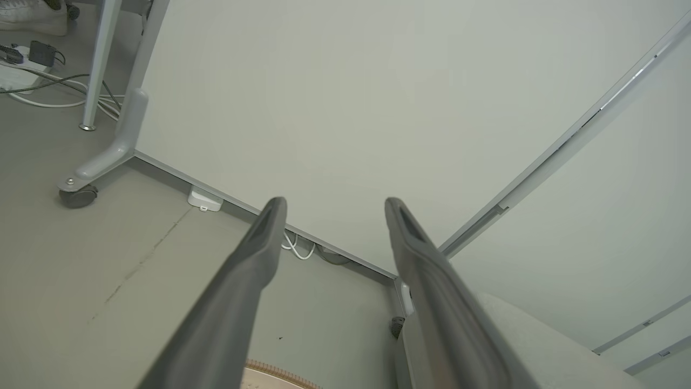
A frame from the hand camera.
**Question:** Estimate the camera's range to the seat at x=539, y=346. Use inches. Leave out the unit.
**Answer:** 21.2

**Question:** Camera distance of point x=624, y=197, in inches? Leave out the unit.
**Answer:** 31.4

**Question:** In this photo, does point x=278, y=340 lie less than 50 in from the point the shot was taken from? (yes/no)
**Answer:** Yes

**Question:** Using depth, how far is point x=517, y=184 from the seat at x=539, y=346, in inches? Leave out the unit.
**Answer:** 17.0

